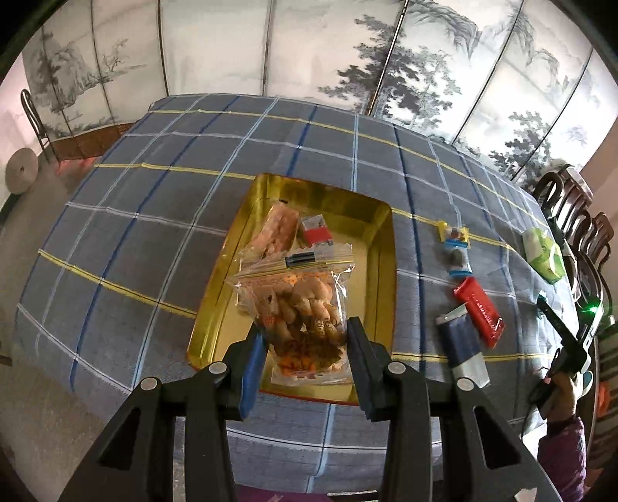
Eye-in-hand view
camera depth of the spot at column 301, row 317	10.5 centimetres
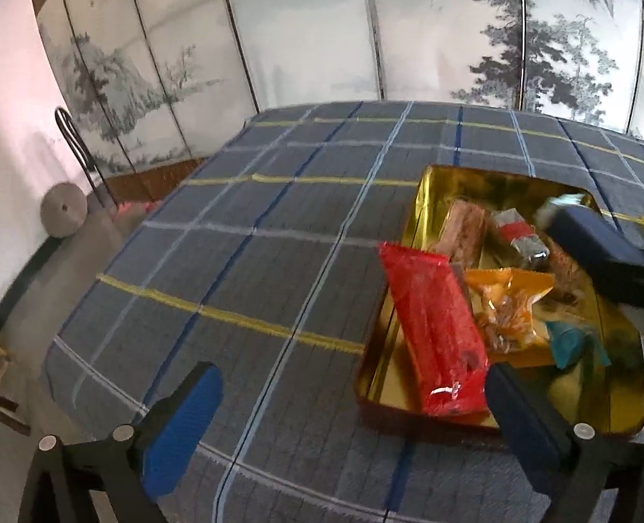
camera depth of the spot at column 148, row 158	155.4 centimetres
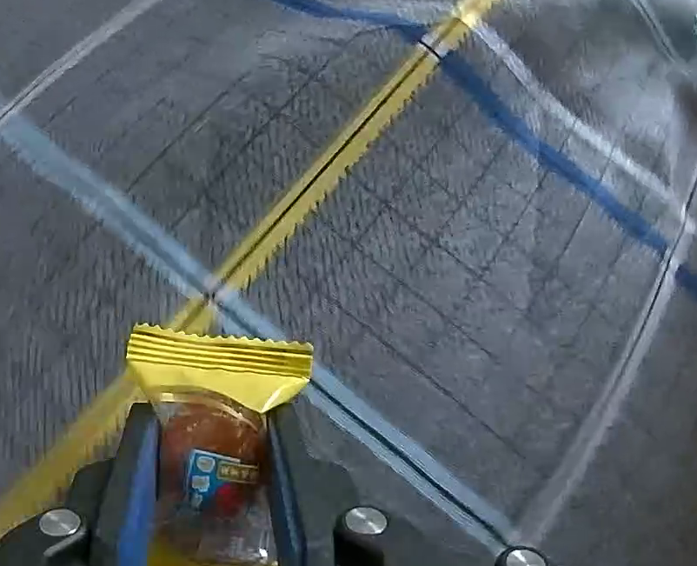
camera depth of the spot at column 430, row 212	15.7 centimetres
